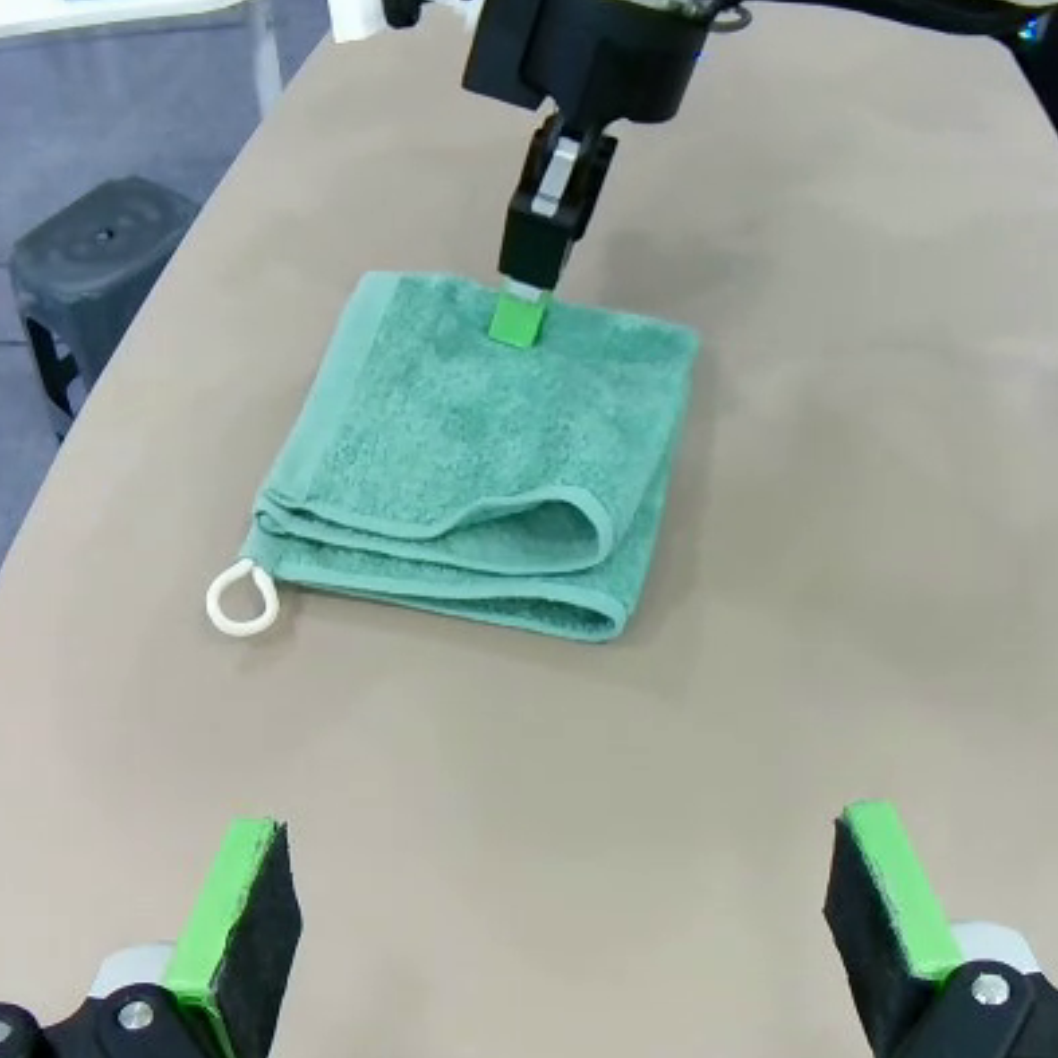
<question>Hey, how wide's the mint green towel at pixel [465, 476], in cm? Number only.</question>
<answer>17.1</answer>
